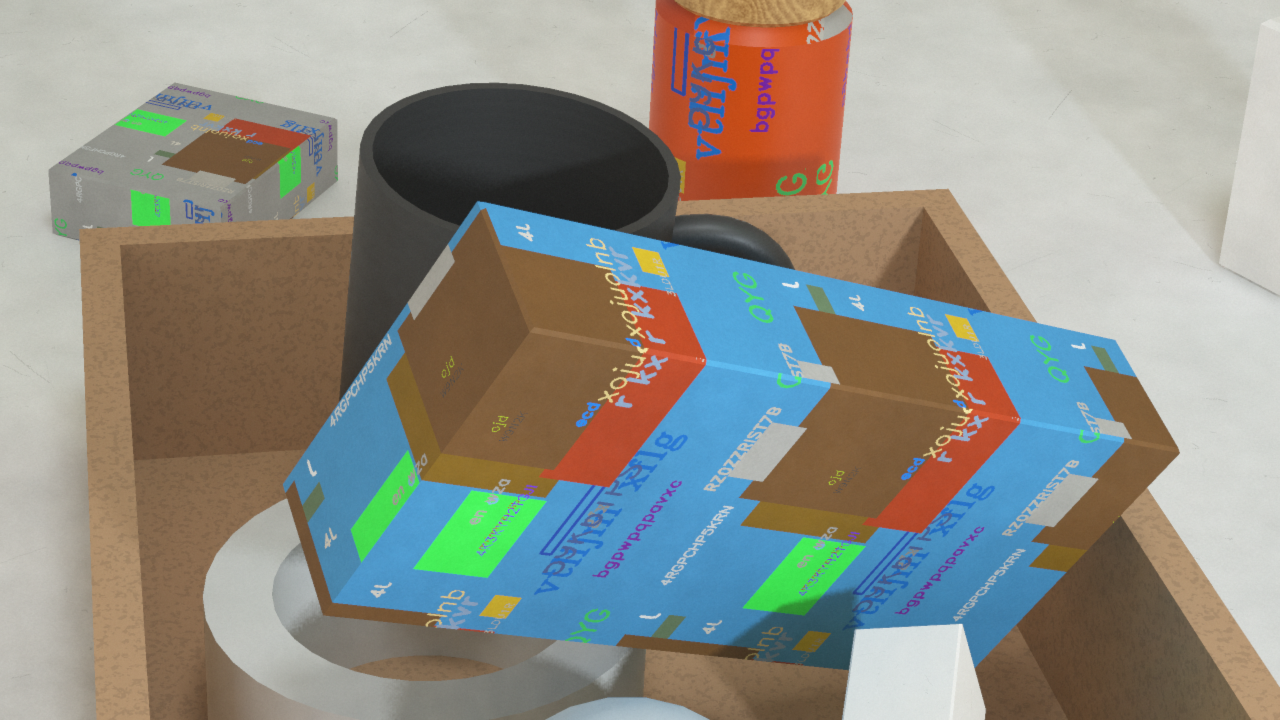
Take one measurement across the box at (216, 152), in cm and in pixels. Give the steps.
Physical size ≈ 10.4 cm
Edges: (48, 170), (336, 140)
Size in pixels = √((336 - 48)² + (170 - 140)²) = 290 px
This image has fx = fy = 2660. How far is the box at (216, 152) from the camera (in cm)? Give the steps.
Distance from the camera = focal length × physical size / size in pixels = 2660 × 10.4 / 290 = 95.4 cm
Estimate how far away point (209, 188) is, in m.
0.899
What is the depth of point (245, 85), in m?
1.036
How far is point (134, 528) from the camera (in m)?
0.631
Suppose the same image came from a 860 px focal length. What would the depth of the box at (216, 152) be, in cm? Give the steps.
Distance from the camera = focal length × physical size / size in pixels = 860 × 10.4 / 290 = 30.8 cm
